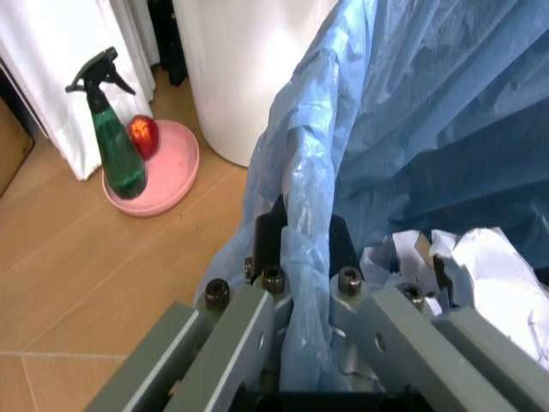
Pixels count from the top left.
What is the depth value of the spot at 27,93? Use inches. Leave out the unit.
19.7
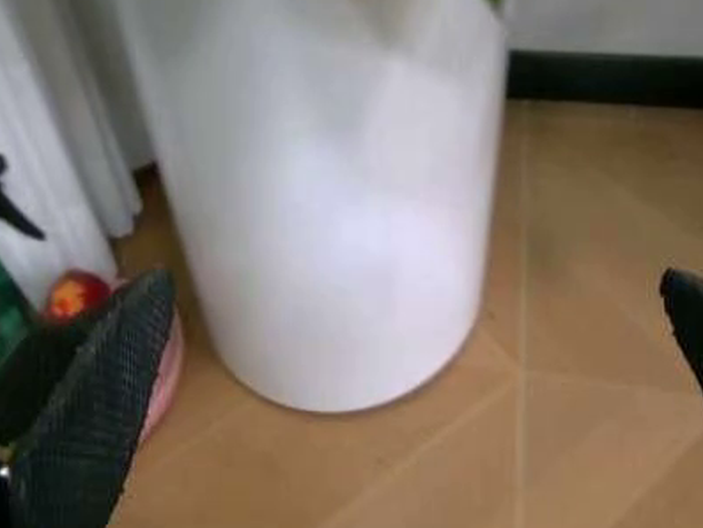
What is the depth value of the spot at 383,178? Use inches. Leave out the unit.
17.8
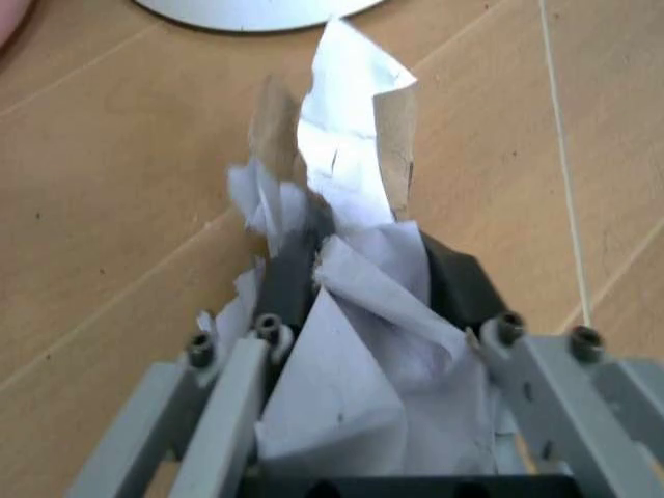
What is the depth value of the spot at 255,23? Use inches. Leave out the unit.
8.6
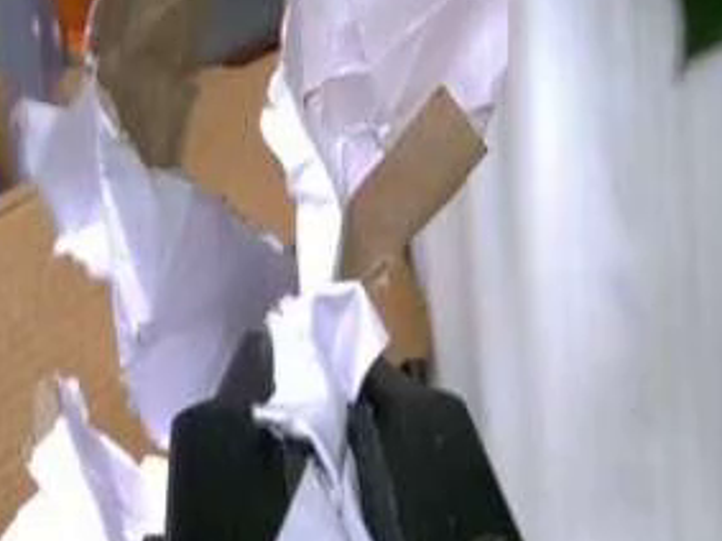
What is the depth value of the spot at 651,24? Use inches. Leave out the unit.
17.2
